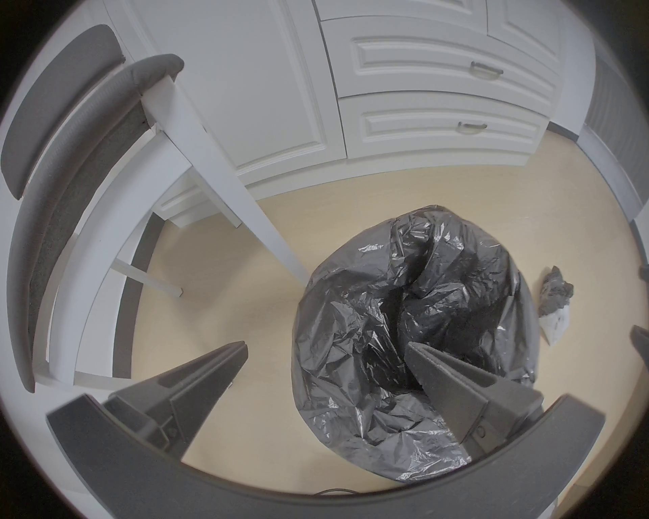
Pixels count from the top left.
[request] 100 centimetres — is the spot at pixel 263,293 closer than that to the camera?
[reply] Yep
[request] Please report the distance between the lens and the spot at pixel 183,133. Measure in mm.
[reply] 90 millimetres
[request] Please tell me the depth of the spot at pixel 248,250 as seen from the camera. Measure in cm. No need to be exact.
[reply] 51 centimetres
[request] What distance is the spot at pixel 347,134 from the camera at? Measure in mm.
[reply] 407 millimetres
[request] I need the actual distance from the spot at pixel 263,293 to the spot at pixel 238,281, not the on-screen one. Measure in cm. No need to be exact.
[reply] 10 centimetres
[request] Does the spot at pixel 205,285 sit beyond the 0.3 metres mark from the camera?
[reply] Yep
